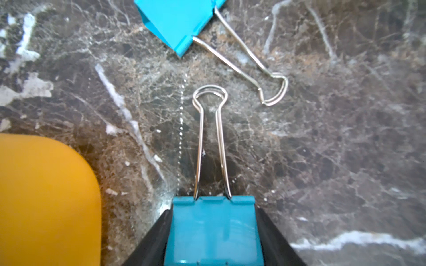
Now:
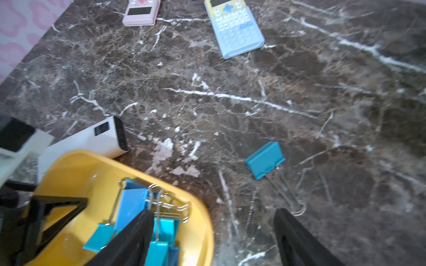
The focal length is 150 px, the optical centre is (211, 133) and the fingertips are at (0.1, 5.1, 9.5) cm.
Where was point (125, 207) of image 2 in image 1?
out of view
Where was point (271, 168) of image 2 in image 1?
[205, 20]
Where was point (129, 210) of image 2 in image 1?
out of view
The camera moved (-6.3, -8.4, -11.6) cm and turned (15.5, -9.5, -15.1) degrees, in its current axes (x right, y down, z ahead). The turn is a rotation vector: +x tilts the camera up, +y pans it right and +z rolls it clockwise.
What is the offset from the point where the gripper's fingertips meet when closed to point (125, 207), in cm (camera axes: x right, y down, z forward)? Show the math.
In image 1: out of view, so can't triangulate
Depth by eye ≈ 19.9 cm
Right of the camera ≈ -11.4 cm
Down from the camera ≈ 9.2 cm
Offset = (right, down, depth) − fingertips = (-11.4, 9.2, 19.9) − (0.1, 5.1, 9.5) = (-11.5, 4.1, 10.4) cm
Between the fingers? no
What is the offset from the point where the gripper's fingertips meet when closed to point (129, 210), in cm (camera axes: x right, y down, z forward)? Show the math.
In image 1: out of view, so can't triangulate
Depth by eye ≈ 20.0 cm
Right of the camera ≈ -11.0 cm
Down from the camera ≈ 9.7 cm
Offset = (right, down, depth) − fingertips = (-11.0, 9.7, 20.0) − (0.1, 5.1, 9.5) = (-11.1, 4.6, 10.5) cm
Between the fingers? no
